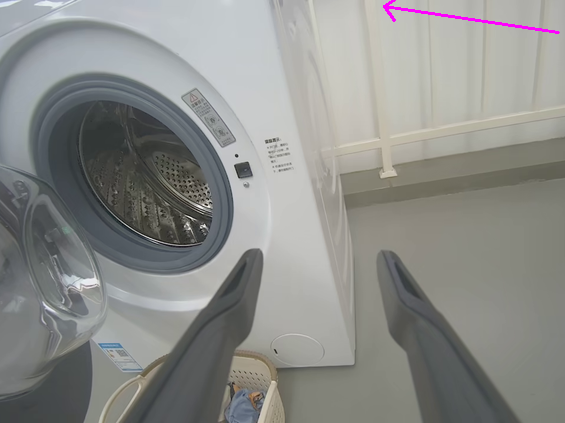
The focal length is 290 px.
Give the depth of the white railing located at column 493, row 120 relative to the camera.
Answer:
It's roughly 93 centimetres from the lens.
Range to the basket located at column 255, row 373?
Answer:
Close to 53 centimetres.
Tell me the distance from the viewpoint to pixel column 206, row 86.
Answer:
Around 36 centimetres.
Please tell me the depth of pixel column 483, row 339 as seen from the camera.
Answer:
Roughly 53 centimetres from the viewpoint.
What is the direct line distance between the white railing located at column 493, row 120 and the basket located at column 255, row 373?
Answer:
Straight line: 108 centimetres.
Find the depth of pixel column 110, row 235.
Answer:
Looks like 54 centimetres.
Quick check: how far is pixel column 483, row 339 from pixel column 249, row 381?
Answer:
I get 46 centimetres.
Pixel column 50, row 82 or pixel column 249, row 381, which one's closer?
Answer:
Should be pixel column 50, row 82.
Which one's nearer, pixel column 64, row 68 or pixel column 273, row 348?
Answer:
Pixel column 64, row 68, I think.
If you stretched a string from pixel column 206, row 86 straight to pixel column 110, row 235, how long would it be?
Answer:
Roughly 34 centimetres.
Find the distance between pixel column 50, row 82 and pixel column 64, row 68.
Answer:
Straight line: 3 centimetres.
